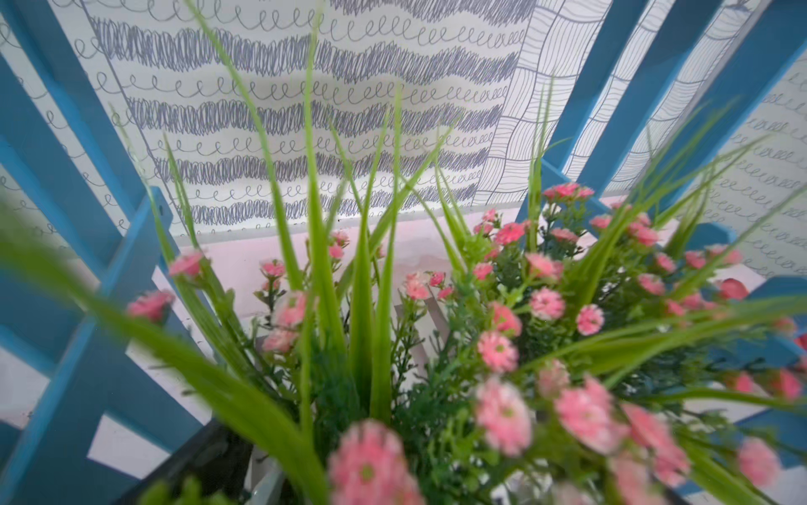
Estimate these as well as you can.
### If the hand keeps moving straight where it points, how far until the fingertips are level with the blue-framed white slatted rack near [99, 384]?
Approximately 0.008 m.

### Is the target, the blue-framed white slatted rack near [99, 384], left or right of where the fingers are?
Hmm, left.

